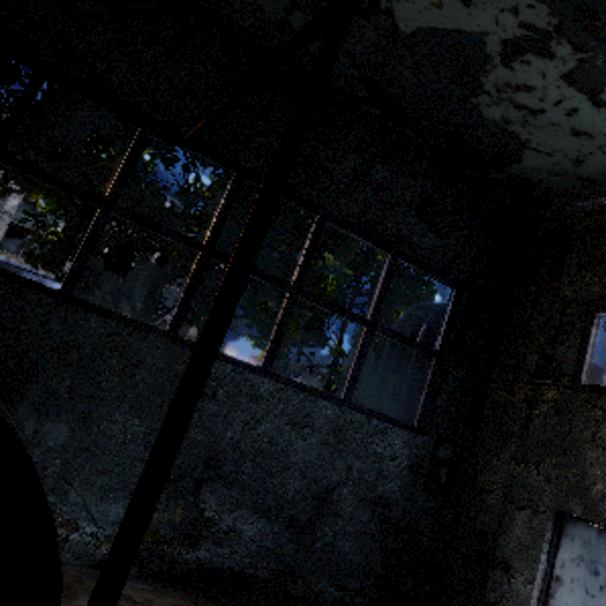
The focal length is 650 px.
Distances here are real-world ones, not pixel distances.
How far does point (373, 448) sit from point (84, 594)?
4.04 meters

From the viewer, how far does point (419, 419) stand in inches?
387

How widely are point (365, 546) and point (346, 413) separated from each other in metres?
1.83

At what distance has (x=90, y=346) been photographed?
7950mm

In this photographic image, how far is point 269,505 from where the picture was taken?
28.8ft

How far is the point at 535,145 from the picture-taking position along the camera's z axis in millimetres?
8931

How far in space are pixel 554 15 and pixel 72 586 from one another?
25.2ft

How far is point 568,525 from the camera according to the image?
846 cm

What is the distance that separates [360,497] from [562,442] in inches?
113

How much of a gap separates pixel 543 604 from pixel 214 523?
4.27 m

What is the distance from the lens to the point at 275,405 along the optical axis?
29.1ft

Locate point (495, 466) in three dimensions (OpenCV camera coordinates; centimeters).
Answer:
(289, 240, 964)

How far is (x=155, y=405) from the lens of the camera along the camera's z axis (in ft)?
27.0

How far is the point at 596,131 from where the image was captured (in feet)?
26.4

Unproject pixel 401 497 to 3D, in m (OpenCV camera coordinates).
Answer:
(1.48, 2.77, 9.62)

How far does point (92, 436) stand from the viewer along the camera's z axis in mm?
7945

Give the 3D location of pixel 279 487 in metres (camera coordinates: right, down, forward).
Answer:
(-0.25, 2.35, 8.85)
